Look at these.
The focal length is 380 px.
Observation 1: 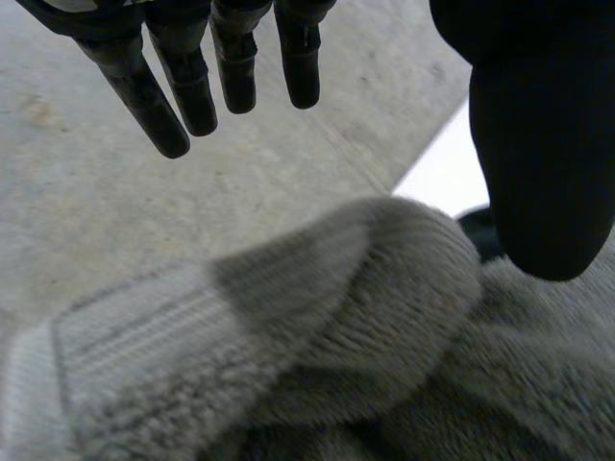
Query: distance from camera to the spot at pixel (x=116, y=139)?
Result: Maybe 458 millimeters.
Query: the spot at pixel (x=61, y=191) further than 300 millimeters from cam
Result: yes
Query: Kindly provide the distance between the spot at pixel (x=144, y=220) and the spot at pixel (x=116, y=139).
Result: 103 millimeters or so.
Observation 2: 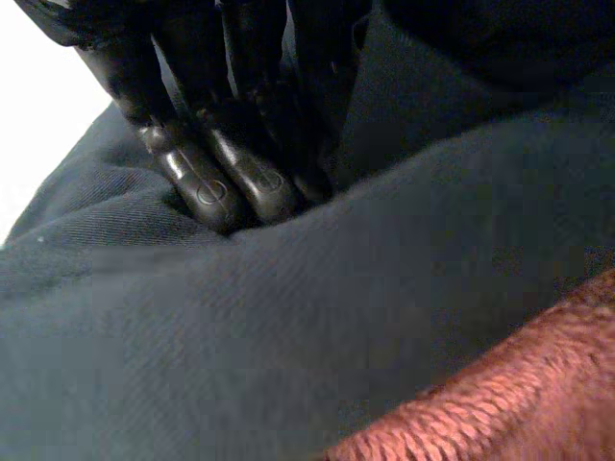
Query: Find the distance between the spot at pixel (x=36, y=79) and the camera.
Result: Approximately 400 millimeters.
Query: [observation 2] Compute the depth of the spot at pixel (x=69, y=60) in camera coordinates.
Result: I'd estimate 405 millimeters.
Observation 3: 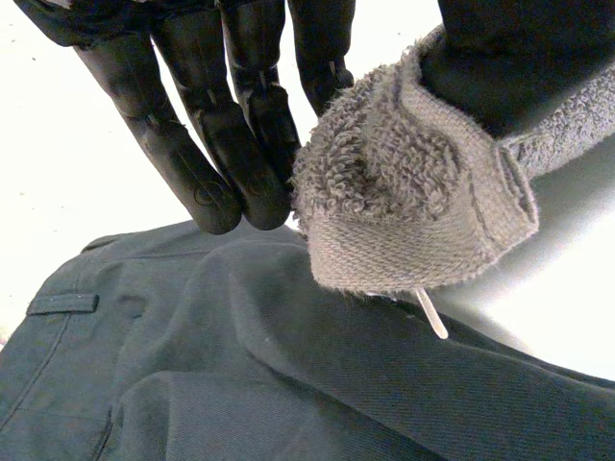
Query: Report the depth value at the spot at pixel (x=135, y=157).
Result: 551 millimeters from the camera.
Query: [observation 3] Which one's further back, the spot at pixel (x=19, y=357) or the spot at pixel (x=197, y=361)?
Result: The spot at pixel (x=19, y=357) is further.
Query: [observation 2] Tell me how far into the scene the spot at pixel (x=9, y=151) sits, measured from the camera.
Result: That's 408 millimeters.
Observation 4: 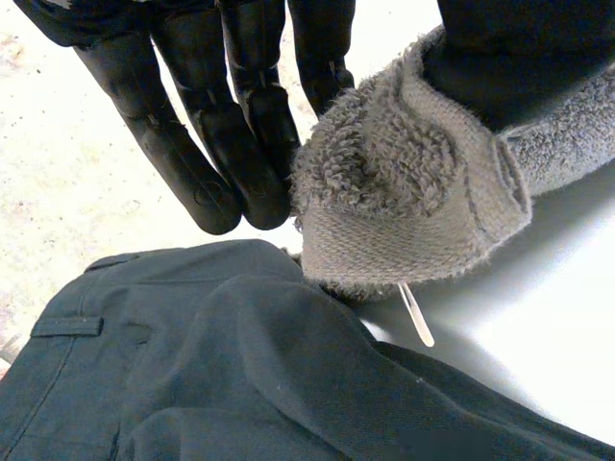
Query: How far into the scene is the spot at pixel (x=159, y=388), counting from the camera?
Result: About 196 millimeters.
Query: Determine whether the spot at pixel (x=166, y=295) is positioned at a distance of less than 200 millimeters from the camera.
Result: no
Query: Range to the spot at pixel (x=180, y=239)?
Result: It's 594 millimeters away.
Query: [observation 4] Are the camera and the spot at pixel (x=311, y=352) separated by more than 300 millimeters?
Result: no
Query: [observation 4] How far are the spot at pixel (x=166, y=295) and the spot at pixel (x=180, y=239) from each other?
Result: About 358 millimeters, straight-line.
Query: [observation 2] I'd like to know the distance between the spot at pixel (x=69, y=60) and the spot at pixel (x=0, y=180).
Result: It comes to 153 millimeters.
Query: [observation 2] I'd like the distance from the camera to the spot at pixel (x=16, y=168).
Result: 415 millimeters or so.
